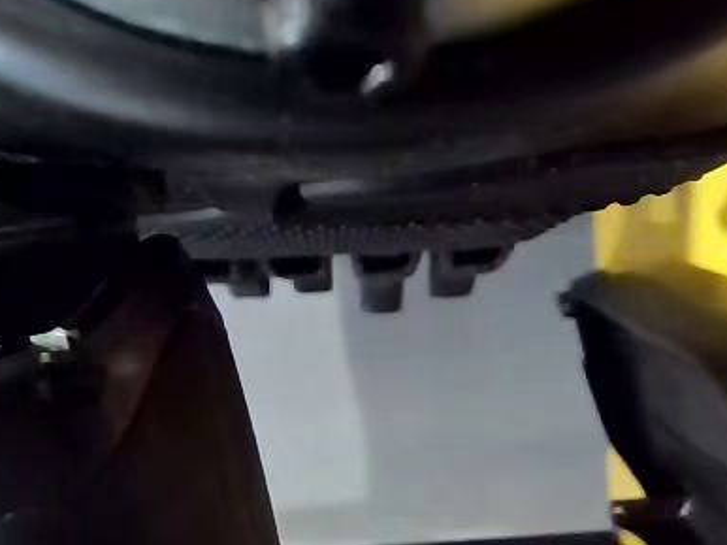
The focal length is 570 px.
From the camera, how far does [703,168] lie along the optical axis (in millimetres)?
79

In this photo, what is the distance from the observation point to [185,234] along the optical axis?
0.078 m

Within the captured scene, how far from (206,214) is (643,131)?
0.166ft

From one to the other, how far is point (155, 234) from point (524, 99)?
47 millimetres

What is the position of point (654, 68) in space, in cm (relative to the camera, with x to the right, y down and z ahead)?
(2.8, -1.9, 6.2)

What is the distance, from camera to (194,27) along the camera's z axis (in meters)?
0.054

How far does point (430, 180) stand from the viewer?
0.230ft

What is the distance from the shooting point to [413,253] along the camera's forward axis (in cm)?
8.8

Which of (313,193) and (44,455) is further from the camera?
(313,193)

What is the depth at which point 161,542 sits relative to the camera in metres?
0.056

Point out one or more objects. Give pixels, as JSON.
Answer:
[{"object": "housing", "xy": [726, 468]}]

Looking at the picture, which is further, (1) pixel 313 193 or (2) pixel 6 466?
(1) pixel 313 193

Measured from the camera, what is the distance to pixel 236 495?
69 mm

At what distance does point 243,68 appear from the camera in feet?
0.181

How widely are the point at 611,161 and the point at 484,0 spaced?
0.024 metres

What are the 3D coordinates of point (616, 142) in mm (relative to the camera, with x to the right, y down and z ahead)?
(27, -14, 68)

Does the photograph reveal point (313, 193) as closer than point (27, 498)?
No
